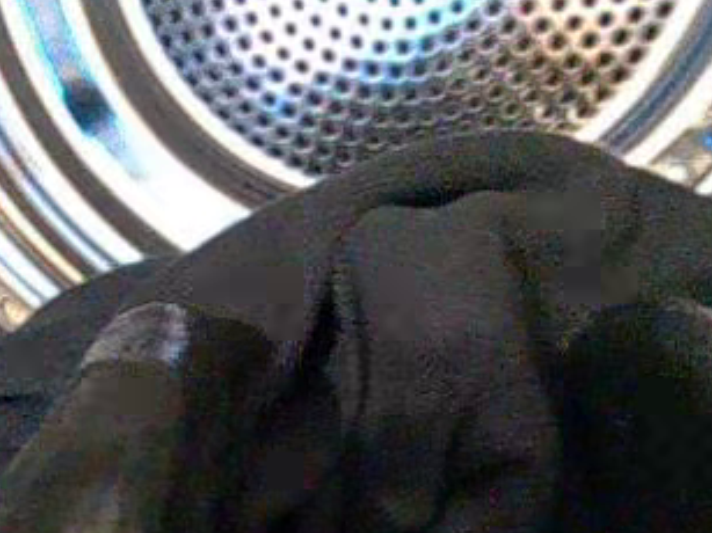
> Distance of the spot at 144,22 from the lens? (in centimetres)
56.0 cm
> Distance of the spot at 98,246 from the lens? (in centimetres)
54.1 cm
> Distance of the spot at 304,432 from the lens? (in centimetres)
10.1 cm
> Distance of the spot at 1,316 from the lens? (in centimetres)
50.5 cm
> Distance of the spot at 346,195 from the lens? (in centimetres)
11.6 cm
> Distance of the spot at 413,290 from the lens? (in centimetres)
10.4 cm
> please estimate depth for the spot at 195,144
(in centimetres)
57.5 cm
